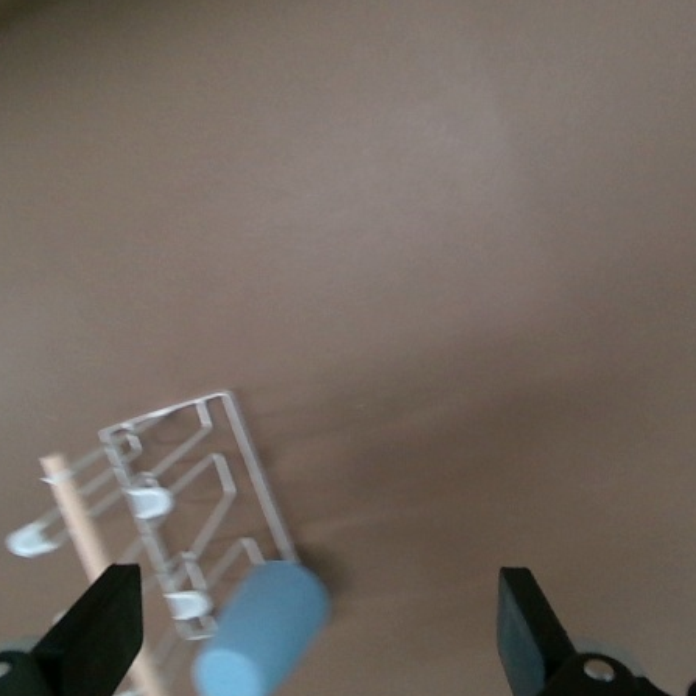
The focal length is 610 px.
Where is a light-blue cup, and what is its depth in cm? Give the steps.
Position in the image: (263, 637)
Endpoints: (222, 612), (298, 664)
Apparent size = sqrt((298 - 222)**2 + (664 - 612)**2) = 92 px
True size ~ 7.3 cm
Distance from the camera = focal length * true size / apparent size = 610 * 7.3 / 92 = 48.4 cm
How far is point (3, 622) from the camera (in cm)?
65.1
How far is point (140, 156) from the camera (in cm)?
54.6
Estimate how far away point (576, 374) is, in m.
0.536
